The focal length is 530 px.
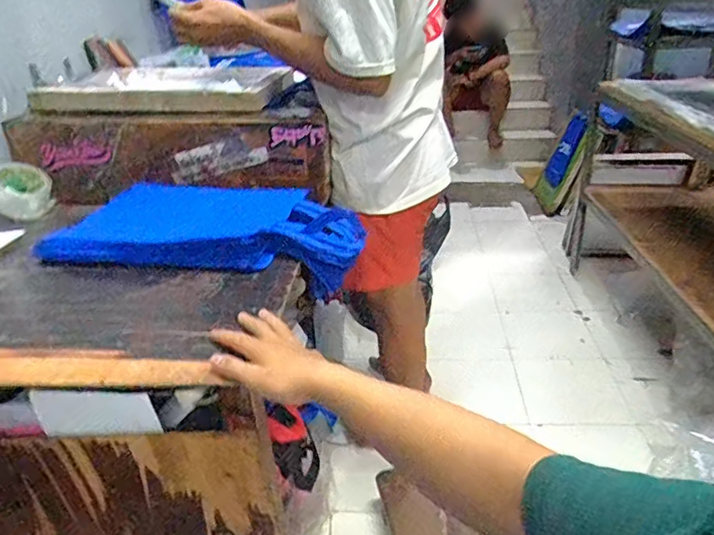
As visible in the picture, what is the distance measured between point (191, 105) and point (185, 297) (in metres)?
0.457

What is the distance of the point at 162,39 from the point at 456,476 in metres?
1.489

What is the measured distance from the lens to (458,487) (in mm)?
443

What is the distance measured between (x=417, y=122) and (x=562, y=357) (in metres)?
1.151

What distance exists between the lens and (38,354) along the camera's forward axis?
580mm

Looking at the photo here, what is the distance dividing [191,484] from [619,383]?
1.422 meters

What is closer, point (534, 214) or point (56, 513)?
point (56, 513)

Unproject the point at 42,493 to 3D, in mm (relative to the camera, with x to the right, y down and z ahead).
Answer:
(-542, 391, 925)

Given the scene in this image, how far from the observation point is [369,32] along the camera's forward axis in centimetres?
77.0

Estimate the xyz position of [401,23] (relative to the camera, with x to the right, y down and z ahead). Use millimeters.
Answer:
(67, -371, 798)

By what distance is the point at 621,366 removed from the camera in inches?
66.30

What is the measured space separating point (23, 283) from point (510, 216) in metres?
2.029

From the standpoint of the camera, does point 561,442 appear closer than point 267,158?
No

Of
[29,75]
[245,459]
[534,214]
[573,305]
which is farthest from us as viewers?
[534,214]

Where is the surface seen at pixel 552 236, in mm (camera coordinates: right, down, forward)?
(880, -140, 2341)

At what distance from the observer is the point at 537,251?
2451 millimetres

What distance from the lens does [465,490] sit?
0.441 meters

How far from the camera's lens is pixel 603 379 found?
1748 mm

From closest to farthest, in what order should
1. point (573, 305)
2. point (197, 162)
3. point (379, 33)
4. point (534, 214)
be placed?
point (379, 33) → point (197, 162) → point (573, 305) → point (534, 214)

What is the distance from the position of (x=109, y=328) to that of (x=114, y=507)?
0.460 meters

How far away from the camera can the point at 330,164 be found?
0.966 meters

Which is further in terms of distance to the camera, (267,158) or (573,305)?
(573,305)

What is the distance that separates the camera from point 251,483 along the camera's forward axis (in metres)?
0.878
